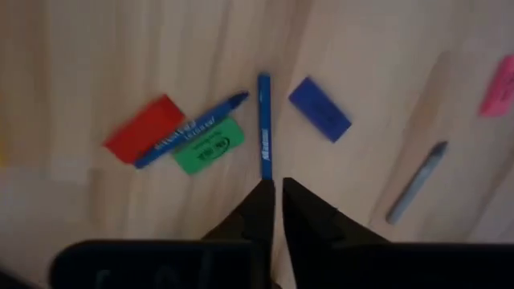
Starting above the red eraser at pixel 157,120, does the gripper need to move right in the image to reach the blue eraser at pixel 309,99? yes
Seen from the camera, does reaching the green eraser at pixel 223,136 from its left put the hand between the blue eraser at pixel 309,99 and the green eraser at pixel 223,136? no
To keep the red eraser at pixel 157,120 in view, which half of the photo should you cover, the left or right? right
